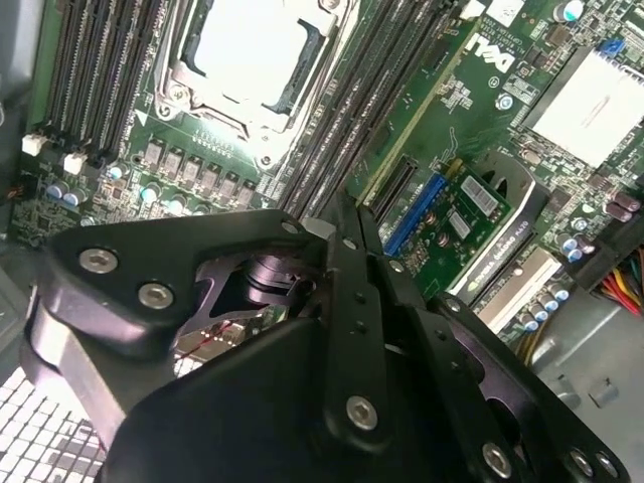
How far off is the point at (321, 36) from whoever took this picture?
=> about 7.1 inches
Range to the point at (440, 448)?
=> about 2.7 inches
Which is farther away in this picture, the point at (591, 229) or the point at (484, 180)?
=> the point at (591, 229)
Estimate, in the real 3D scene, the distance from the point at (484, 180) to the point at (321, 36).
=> about 3.8 inches
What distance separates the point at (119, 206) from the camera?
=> about 8.9 inches
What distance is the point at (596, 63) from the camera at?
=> about 7.1 inches
